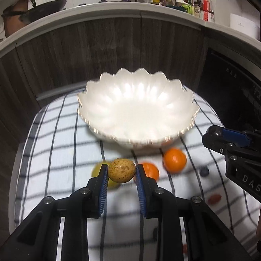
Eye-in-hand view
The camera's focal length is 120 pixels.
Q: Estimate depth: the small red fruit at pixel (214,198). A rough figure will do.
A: That's 16 centimetres.
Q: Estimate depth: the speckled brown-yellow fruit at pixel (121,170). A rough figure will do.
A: That's 11 centimetres.
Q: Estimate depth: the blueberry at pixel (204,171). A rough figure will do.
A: That's 20 centimetres.
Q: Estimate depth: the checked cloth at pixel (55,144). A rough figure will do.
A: That's 25 centimetres.
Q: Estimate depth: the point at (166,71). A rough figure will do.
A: That's 62 centimetres.
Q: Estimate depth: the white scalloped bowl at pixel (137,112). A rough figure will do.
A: That's 32 centimetres.
